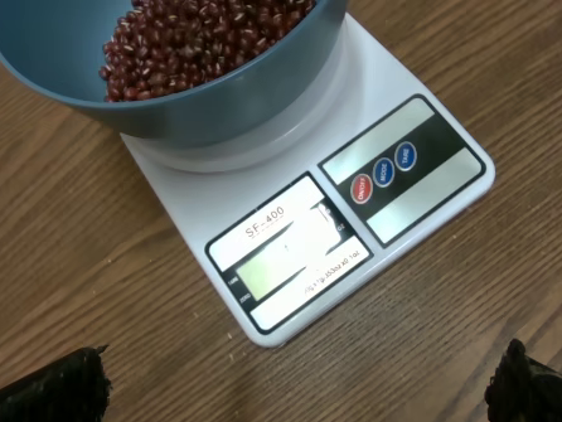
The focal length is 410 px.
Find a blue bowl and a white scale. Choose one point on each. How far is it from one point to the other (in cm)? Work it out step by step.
Blue bowl: at (48, 35), depth ≈ 19.8 cm
White scale: at (303, 202), depth ≈ 21.0 cm
Offset in the image plane ≈ 14.9 cm
Depth offset = 21.0 - 19.8 = 1.2 cm
Total distance = √(offset in the image plane² + depth offset²) = √(14.9² + 1.2²) = 14.9 cm
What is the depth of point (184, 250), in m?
0.23
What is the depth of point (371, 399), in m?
0.20
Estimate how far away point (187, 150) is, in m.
0.21
